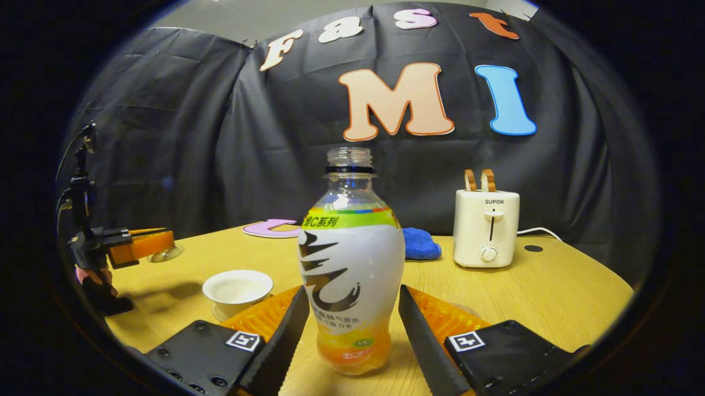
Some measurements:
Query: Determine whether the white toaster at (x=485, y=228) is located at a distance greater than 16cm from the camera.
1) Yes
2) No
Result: 1) Yes
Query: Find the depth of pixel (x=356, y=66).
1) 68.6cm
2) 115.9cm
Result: 1) 68.6cm
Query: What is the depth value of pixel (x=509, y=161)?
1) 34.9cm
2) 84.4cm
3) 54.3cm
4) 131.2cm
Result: 3) 54.3cm
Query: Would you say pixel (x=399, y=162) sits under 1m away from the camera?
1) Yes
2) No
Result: 1) Yes
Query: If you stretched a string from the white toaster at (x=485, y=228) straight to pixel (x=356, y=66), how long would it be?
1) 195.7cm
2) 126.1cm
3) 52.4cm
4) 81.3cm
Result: 4) 81.3cm
